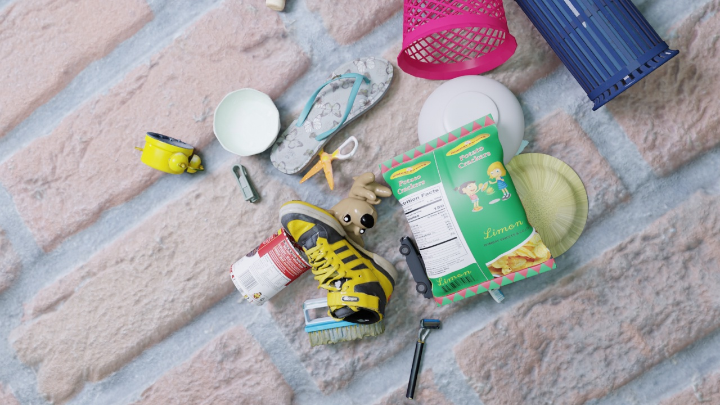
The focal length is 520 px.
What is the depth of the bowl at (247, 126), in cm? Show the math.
Edges: (246, 87), (246, 156)
True size across the line of sight ≈ 12.0 cm
Size in the image = 156 − 87 = 69 px
Distance from the camera = focal length × true size ÷ size in the image = 520 × 12.0 ÷ 69 = 90.4 cm
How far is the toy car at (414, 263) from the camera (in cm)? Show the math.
Edges: (403, 237), (429, 298)
True size across the line of sight ≈ 11.3 cm
Size in the image = √((429 − 403)² + (298 − 237)²) = 66 px
Distance from the camera = focal length × true size ÷ size in the image = 520 × 11.3 ÷ 66 = 89.0 cm
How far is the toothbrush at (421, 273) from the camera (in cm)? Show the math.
Edges: (399, 240), (505, 298)
True size across the line of sight ≈ 20.6 cm
Size in the image = √((505 − 399)² + (298 − 240)²) = 121 px
Distance from the camera = focal length × true size ÷ size in the image = 520 × 20.6 ÷ 121 = 88.5 cm
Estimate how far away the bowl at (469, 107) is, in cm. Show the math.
Edges: (417, 121), (524, 120)
True size across the line of sight ≈ 17.6 cm
Size in the image = √((524 − 417)² + (121 − 120)²) = 107 px
Distance from the camera = focal length × true size ÷ size in the image = 520 × 17.6 ÷ 107 = 85.5 cm
